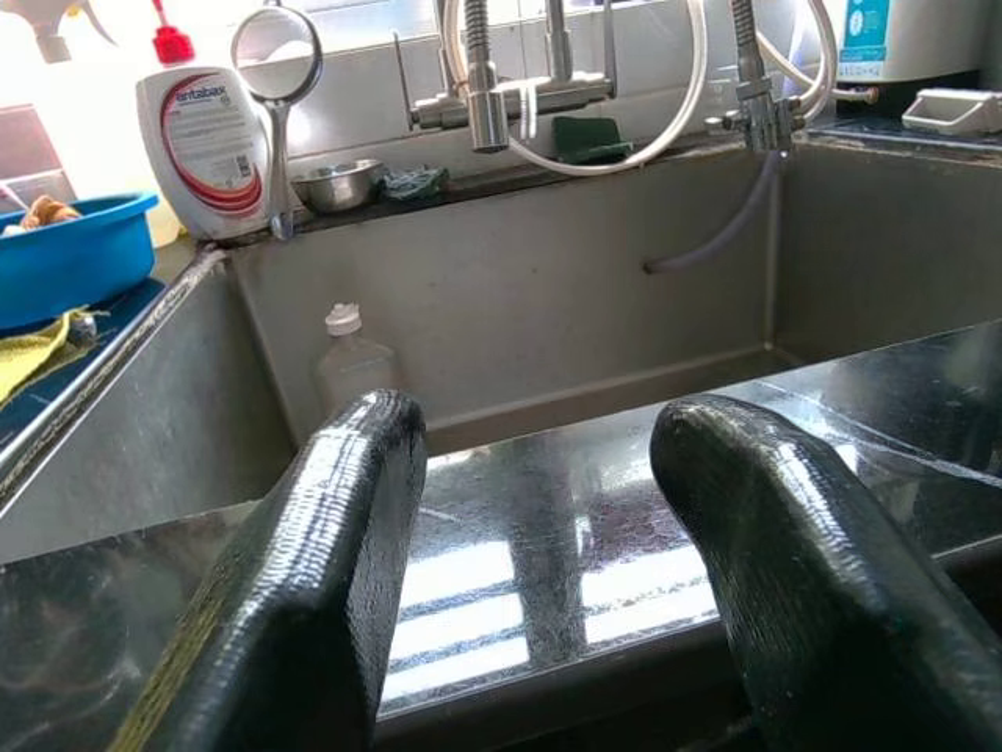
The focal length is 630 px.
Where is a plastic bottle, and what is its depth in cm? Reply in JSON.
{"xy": [356, 367], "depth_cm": 53.2}
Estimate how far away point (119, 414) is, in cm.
30.0
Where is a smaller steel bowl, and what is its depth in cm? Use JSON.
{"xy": [335, 188], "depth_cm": 53.6}
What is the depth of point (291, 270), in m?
0.559
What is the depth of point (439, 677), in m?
0.116
